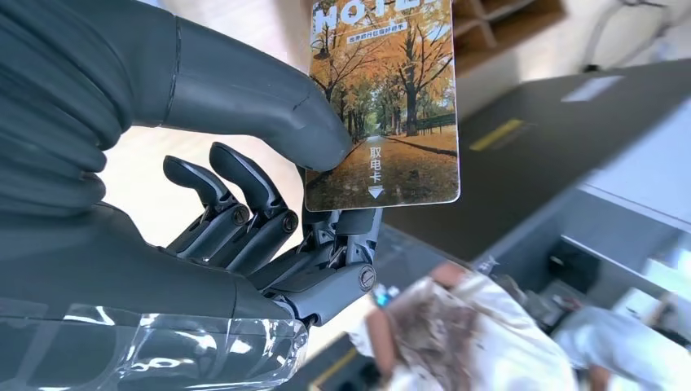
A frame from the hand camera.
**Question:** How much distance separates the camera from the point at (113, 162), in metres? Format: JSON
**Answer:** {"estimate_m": 0.291}

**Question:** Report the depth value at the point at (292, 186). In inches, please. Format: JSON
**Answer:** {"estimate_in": 15.5}

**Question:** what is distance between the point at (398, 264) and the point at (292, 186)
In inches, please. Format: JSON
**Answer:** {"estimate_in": 9.3}

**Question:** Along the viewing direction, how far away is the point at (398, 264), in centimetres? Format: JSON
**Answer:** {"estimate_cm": 54.2}

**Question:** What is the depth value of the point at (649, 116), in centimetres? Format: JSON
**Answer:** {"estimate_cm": 28.0}

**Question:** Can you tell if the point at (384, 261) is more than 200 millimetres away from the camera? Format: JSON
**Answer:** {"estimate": true}

